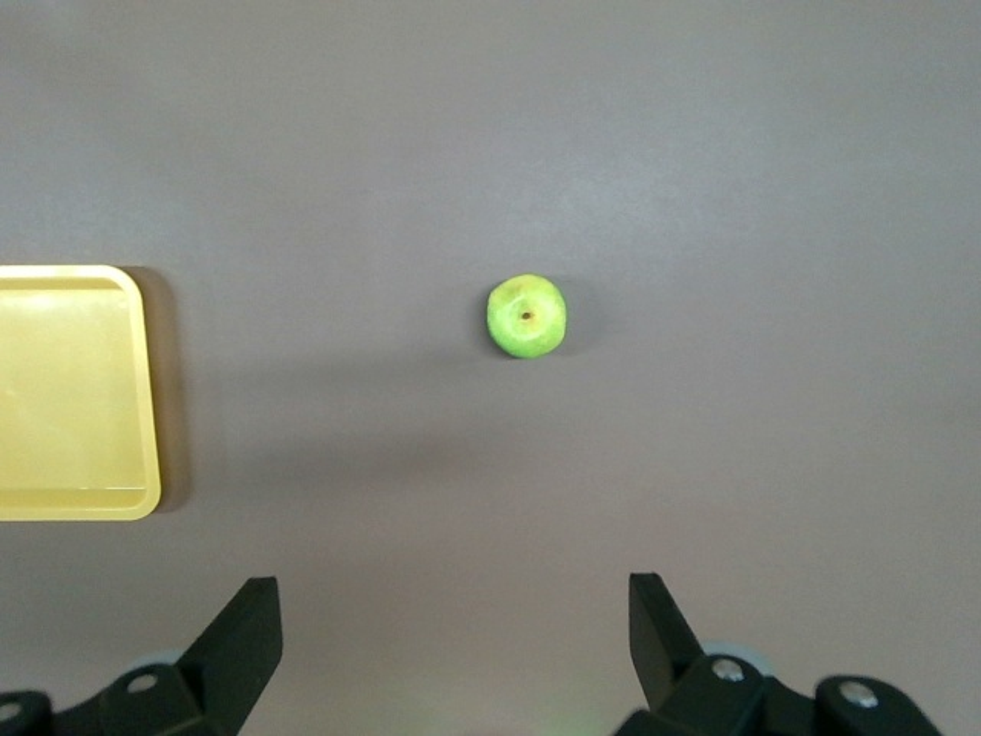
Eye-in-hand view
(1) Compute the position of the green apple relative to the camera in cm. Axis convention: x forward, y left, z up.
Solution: (53.7, -2.9, 5.8)
